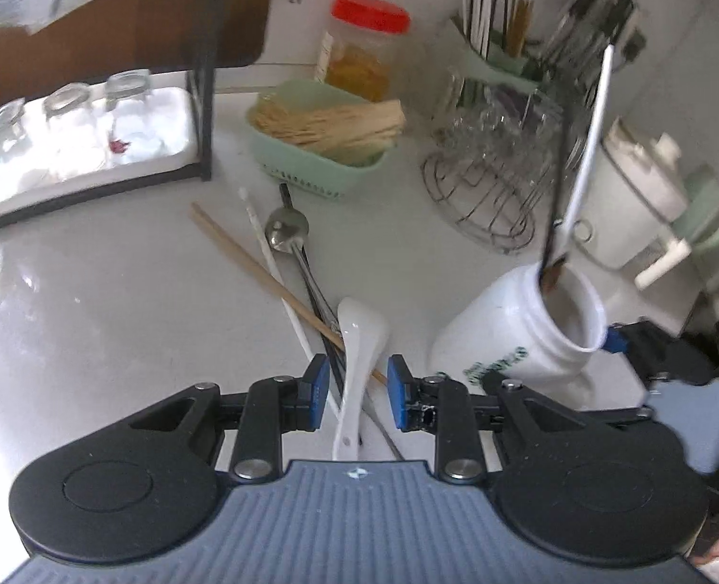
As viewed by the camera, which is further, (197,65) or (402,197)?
(402,197)

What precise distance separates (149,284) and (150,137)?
16.4 cm

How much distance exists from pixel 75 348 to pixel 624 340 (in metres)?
0.396

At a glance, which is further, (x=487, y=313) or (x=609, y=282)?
(x=609, y=282)

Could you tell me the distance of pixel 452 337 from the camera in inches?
9.97

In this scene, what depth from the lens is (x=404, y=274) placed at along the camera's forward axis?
0.329m

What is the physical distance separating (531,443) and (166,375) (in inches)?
9.08

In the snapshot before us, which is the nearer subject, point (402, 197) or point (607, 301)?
point (402, 197)

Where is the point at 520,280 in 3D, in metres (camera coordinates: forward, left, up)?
(0.199, -0.096, 0.006)

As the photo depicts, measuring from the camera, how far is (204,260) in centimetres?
27.2

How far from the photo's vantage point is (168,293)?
24.8cm

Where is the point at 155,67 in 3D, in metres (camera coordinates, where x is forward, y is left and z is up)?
(0.253, 0.198, 0.215)

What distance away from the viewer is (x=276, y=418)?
0.080 metres

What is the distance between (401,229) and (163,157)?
0.246 metres

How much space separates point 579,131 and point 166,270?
1.742 feet

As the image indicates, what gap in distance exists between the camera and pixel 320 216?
1.092 ft

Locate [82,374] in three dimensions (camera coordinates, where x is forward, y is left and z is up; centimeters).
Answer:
(19.4, 19.8, -6.1)

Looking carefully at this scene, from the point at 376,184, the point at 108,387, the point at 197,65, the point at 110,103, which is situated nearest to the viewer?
the point at 108,387

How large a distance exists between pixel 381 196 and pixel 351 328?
0.171m

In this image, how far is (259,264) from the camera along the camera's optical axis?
11.08 inches

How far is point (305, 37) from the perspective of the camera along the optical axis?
37.2 centimetres

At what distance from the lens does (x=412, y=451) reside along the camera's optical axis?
24.5 cm

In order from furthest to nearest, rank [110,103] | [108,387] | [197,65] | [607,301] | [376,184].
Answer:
1. [607,301]
2. [376,184]
3. [197,65]
4. [110,103]
5. [108,387]
